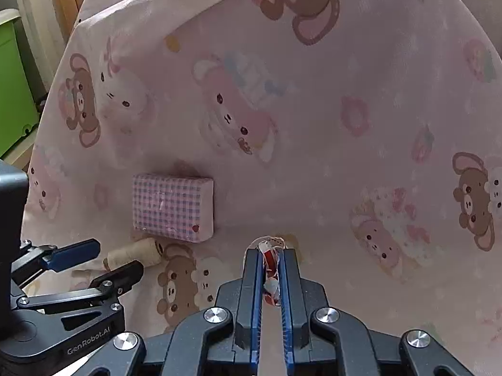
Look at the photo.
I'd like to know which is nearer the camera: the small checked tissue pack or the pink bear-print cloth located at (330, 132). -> the pink bear-print cloth
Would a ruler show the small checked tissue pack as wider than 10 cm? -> no
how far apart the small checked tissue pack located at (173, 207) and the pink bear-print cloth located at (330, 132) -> approx. 13.9 cm
